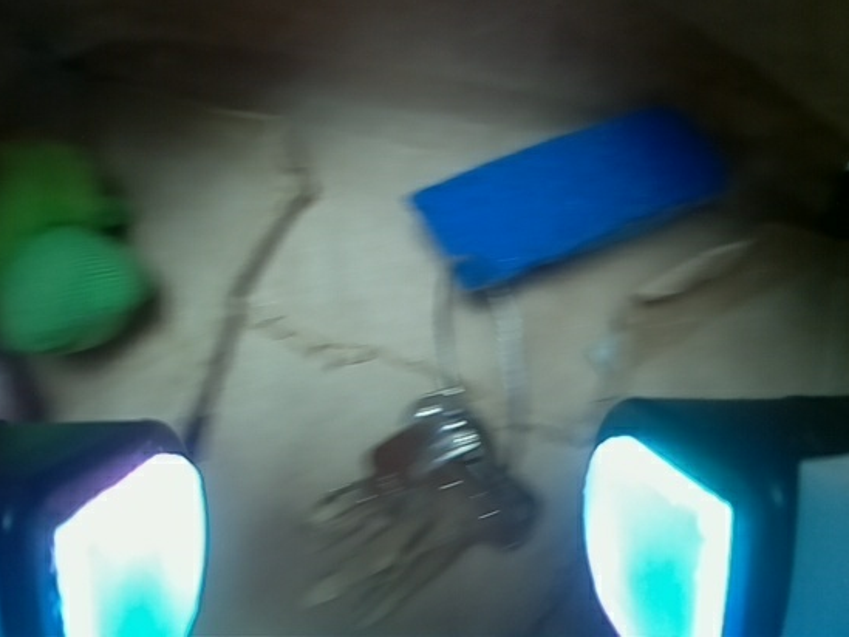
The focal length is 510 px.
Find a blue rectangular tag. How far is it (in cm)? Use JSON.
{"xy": [569, 197], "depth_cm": 12.0}
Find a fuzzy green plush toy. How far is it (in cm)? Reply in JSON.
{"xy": [44, 258], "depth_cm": 12.4}
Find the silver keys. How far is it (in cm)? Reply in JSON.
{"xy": [422, 489], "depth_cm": 12.8}
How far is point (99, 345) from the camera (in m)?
0.15
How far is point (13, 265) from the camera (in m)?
0.12
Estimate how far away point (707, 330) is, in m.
0.12
